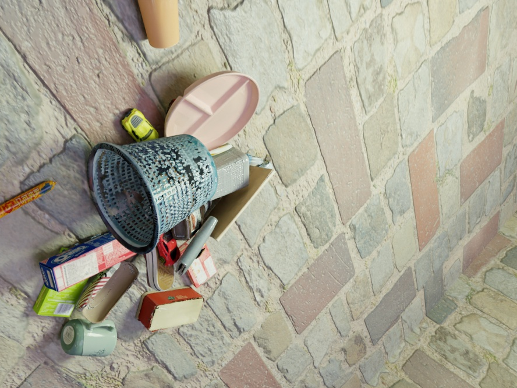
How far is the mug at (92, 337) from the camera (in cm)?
122.4
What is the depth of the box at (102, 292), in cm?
119.6
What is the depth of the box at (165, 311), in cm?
138.6
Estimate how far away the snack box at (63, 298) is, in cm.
115.3
